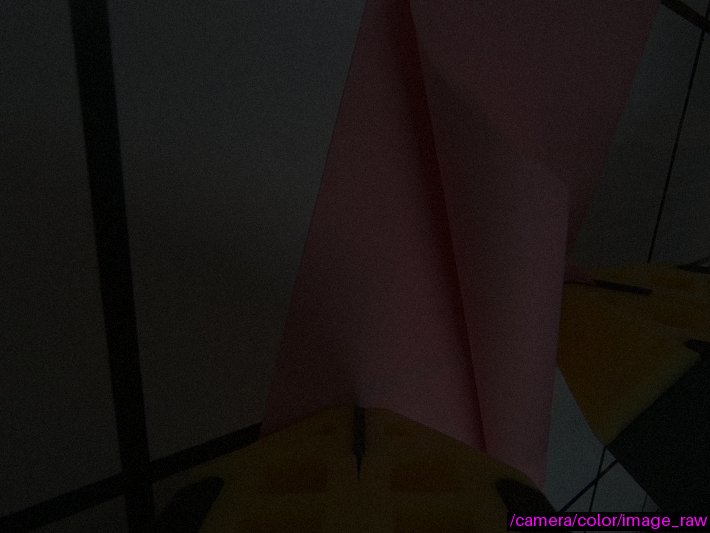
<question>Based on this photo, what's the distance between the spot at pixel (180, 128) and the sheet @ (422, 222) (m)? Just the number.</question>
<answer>0.051</answer>
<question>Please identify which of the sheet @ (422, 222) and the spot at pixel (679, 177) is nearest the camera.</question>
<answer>sheet @ (422, 222)</answer>
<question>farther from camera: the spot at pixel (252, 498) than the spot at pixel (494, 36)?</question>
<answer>no</answer>
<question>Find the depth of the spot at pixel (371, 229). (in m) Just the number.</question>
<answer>0.085</answer>
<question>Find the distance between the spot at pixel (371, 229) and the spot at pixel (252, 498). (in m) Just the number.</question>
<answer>0.050</answer>
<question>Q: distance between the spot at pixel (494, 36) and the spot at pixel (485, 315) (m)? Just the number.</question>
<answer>0.060</answer>
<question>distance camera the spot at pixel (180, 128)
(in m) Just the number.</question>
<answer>0.060</answer>
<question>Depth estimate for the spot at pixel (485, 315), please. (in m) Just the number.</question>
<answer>0.097</answer>
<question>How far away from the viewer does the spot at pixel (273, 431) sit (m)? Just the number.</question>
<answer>0.082</answer>
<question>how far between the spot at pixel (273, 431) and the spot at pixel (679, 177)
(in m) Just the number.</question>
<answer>0.195</answer>
